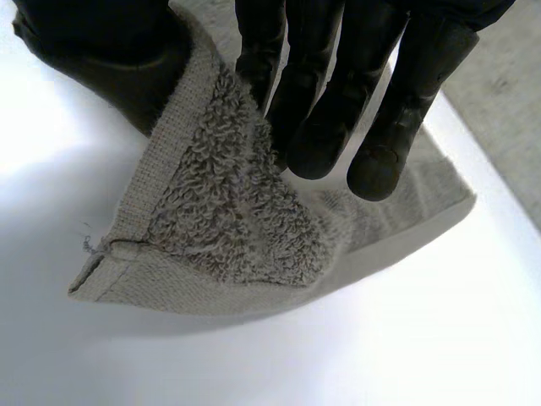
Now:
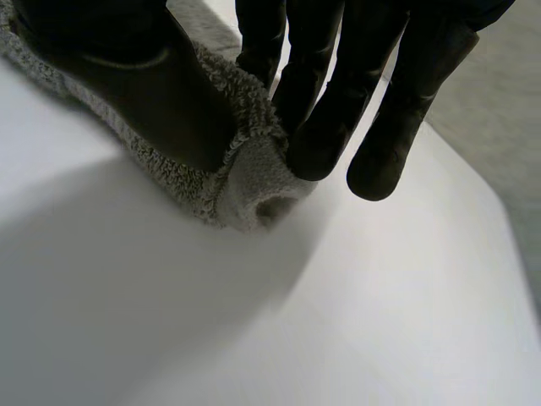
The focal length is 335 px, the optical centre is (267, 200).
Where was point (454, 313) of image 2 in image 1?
out of view
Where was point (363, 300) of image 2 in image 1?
out of view
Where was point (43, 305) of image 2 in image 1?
out of view
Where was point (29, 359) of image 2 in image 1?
out of view
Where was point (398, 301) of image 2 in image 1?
out of view
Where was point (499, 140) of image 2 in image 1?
out of view
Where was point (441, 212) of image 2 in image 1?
out of view
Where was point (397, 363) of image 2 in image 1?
out of view
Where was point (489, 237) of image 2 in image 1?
out of view
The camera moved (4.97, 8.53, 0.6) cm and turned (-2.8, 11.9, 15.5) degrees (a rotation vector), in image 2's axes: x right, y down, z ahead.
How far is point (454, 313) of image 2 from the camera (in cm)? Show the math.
In image 1: out of view, so can't triangulate
Depth by eye ~ 23.0 cm
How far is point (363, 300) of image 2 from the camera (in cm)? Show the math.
In image 1: out of view, so can't triangulate
Depth by eye ~ 18.0 cm
